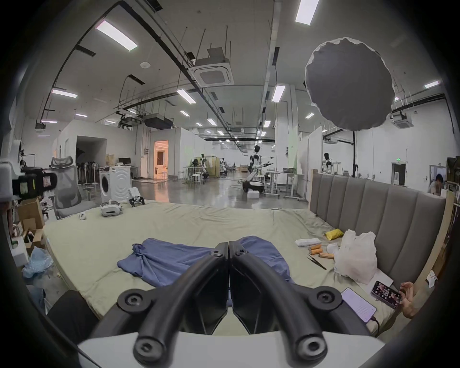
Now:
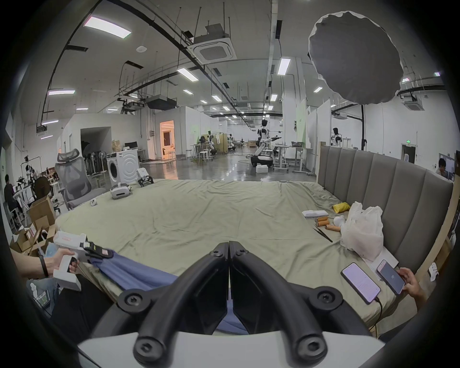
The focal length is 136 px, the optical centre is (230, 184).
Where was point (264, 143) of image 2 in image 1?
[256, 169]
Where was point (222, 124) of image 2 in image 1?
[215, 148]
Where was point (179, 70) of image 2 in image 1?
[178, 90]
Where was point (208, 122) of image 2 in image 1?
[202, 145]
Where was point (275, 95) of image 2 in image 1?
[268, 122]
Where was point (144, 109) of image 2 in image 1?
[140, 126]
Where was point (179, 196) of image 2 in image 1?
[170, 221]
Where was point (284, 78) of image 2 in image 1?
[278, 104]
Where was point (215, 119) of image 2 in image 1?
[209, 143]
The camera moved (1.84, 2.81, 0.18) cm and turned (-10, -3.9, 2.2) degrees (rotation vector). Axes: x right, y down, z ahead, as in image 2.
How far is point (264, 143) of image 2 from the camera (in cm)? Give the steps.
In image 1: (256, 169)
Lens distortion: small
Corrected for the turn = (256, 169) rotated by (10, 3.9, -2.2) degrees = (266, 143)
Disparity in x = 266 - 264 = 2 px, too small to triangulate
Depth by eye ≈ 413.0 cm
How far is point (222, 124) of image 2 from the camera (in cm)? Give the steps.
In image 1: (215, 148)
Lens distortion: small
Corrected for the turn = (215, 148) rotated by (10, 3.9, -2.2) degrees = (222, 122)
Disparity in y = 122 - 124 = -2 px, too small to triangulate
Depth by eye ≈ 713.4 cm
